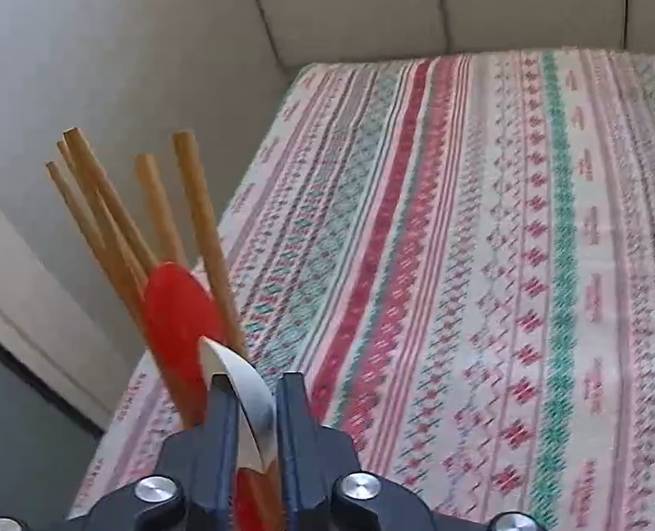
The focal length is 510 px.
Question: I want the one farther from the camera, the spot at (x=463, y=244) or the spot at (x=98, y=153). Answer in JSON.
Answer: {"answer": "spot at (x=98, y=153)"}

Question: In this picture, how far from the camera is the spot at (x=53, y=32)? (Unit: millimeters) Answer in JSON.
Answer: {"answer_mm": 505}

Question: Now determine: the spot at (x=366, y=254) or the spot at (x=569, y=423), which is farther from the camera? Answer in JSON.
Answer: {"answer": "spot at (x=366, y=254)"}

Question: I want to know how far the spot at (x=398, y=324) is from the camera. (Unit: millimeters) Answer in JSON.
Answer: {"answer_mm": 354}

